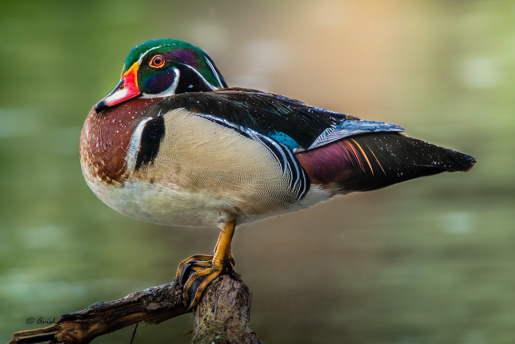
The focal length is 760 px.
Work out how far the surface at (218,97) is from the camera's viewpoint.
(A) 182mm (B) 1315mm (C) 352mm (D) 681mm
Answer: (D) 681mm
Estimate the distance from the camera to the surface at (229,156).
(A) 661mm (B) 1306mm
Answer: (A) 661mm
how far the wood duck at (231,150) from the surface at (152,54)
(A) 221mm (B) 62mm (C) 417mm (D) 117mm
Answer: (D) 117mm
